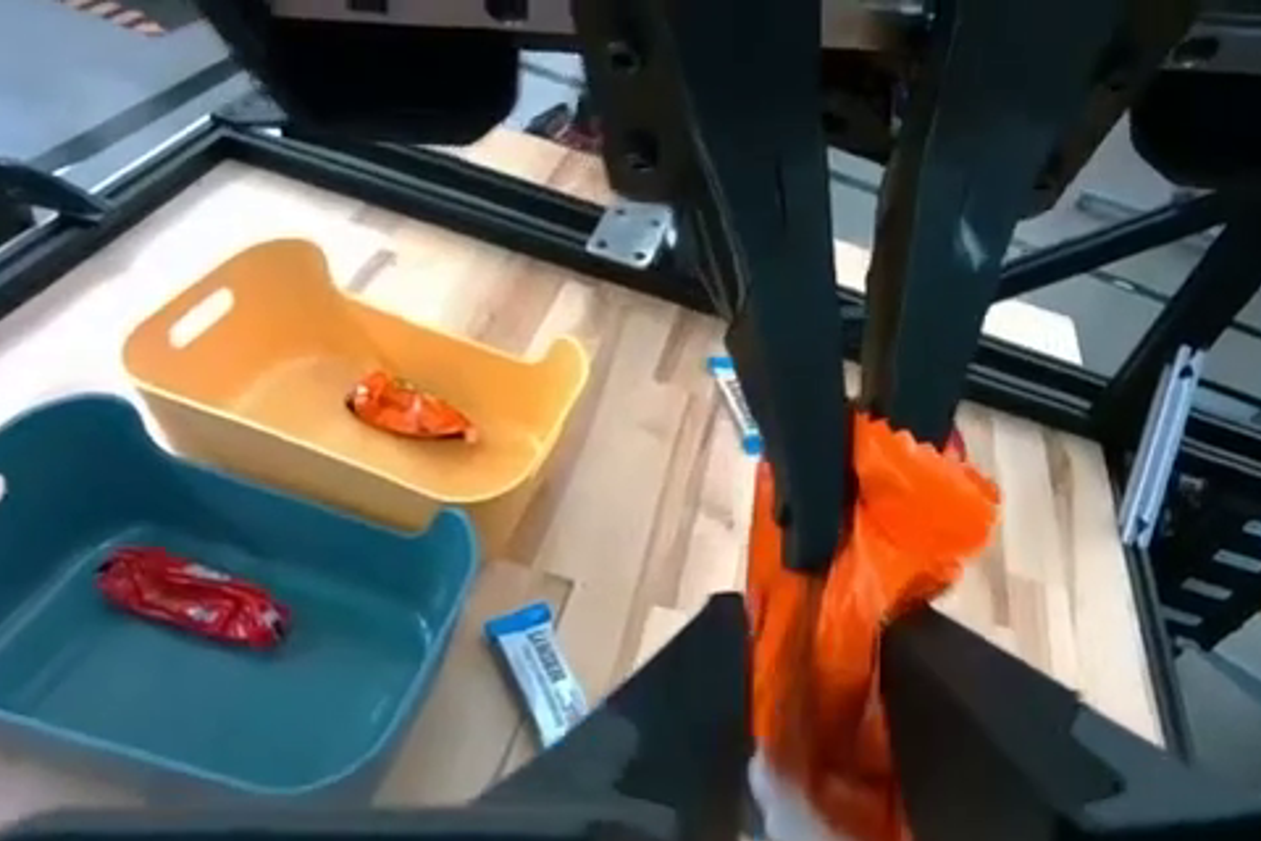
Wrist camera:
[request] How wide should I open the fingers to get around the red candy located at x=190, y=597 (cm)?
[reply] 2.9 centimeters
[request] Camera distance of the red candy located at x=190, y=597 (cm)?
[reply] 38.7 centimeters
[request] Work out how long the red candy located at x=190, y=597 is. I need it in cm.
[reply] 8.8 centimeters
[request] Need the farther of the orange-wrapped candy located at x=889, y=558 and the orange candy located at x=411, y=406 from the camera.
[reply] the orange candy
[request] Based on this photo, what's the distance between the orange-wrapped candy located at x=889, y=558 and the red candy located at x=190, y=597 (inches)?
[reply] 15.6 inches
